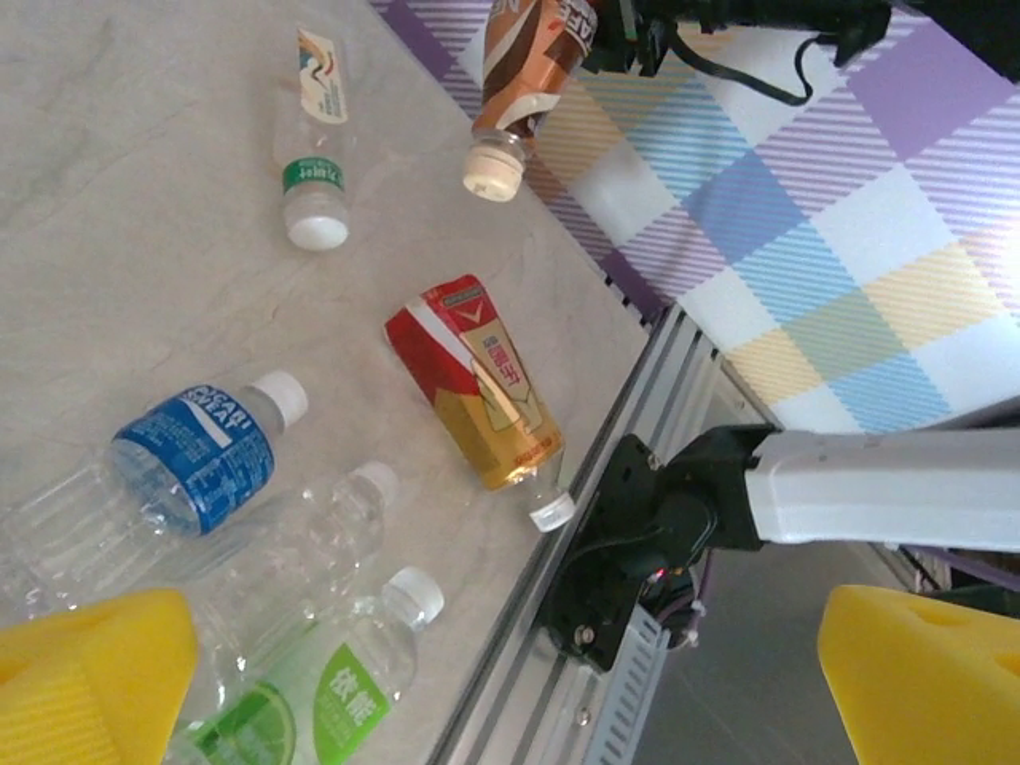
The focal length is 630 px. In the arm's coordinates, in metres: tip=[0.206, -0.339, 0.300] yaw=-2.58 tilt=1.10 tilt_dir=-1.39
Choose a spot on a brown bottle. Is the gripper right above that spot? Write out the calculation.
Brown bottle: pixel (536, 39)
Spot straight below the gripper: (151, 706)
Gap right in the image ≈ 0.071 m
Gap up in the image ≈ 0.303 m
Image right, in the arm's axes = (cos(yaw), sin(yaw)) = (cos(-2.58), sin(-2.58)) = (-0.846, -0.533)
Image up, in the arm's axes = (-sin(yaw), cos(yaw)) = (0.533, -0.846)
Move = gap right × image right + gap up × image up = 0.071 × (-0.846, -0.533) + 0.303 × (0.533, -0.846) = (0.101, -0.294) m
Goal = tip + move = (0.206, -0.339) + (0.101, -0.294) = (0.307, -0.633) m
Distance to move = √(0.101² + (-0.294)²) = 0.311 m
Lined up (within 0.02 m)? 0.311 ≥ 0.02, so no
